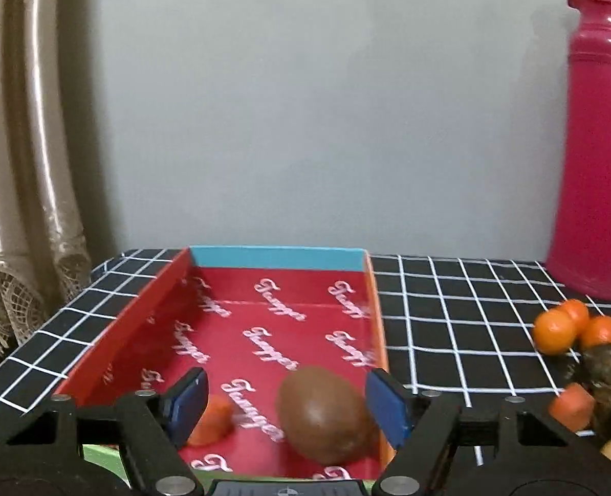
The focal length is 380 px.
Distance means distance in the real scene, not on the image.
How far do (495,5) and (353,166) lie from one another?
30.4 centimetres

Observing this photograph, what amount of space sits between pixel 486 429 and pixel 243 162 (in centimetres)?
47.2

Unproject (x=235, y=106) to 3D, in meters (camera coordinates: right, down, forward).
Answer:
(-0.092, -0.192, 0.481)

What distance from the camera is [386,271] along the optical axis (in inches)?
16.94

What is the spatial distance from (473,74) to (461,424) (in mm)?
462

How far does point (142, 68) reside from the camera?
18.75 inches

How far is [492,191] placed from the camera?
464mm

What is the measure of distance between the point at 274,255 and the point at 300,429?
0.193m

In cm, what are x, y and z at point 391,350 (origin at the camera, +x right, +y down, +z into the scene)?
(7.0, 8.1, 29.4)

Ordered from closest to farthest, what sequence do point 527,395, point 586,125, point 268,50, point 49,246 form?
point 527,395 < point 586,125 < point 268,50 < point 49,246

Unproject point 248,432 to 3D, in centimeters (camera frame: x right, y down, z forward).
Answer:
(-3.4, 11.2, 21.2)

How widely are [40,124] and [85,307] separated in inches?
11.50

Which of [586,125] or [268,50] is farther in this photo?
[268,50]

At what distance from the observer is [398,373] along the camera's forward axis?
0.267 metres

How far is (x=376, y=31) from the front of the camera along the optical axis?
1.380ft

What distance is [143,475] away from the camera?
57mm

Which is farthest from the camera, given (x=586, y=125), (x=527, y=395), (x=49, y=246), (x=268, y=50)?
(x=49, y=246)

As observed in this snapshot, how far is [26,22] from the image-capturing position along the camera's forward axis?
0.369 m

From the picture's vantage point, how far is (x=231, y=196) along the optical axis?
52.5 cm

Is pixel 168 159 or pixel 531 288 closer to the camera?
pixel 531 288

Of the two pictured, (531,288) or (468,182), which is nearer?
(531,288)

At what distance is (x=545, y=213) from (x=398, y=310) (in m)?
0.291

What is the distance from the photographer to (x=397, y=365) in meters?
0.275
